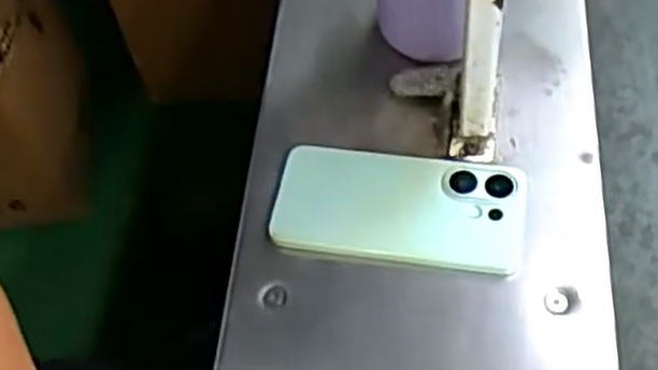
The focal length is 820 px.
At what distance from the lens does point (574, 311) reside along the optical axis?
50.0 centimetres

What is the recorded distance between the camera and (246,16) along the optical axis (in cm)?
124.5

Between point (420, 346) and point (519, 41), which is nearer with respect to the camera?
point (420, 346)

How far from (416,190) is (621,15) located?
0.827 ft

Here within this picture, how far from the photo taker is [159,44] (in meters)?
1.311

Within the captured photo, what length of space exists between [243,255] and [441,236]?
13.2 cm

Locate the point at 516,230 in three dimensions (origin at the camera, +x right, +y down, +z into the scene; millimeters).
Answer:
(121, 29, 527)

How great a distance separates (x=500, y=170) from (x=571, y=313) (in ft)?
0.345

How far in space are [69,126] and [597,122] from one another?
3.183 feet

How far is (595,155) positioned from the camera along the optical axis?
1.833 feet

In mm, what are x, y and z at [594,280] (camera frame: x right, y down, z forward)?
(165, 59, 508)

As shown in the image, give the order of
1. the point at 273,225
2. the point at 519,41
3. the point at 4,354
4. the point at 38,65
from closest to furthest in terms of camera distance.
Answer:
1. the point at 4,354
2. the point at 273,225
3. the point at 519,41
4. the point at 38,65

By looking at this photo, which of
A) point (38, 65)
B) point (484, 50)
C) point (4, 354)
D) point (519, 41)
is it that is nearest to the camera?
point (4, 354)

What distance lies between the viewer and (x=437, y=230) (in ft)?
1.743

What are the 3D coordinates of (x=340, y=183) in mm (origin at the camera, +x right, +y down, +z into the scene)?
(8, -1, 560)

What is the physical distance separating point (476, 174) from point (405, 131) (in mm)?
70

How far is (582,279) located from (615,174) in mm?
99

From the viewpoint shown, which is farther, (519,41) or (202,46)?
(202,46)

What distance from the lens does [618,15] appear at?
660mm

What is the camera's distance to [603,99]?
0.611m

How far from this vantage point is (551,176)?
554 mm

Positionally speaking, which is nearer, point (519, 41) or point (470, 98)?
point (470, 98)

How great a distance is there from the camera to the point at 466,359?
48.9 cm
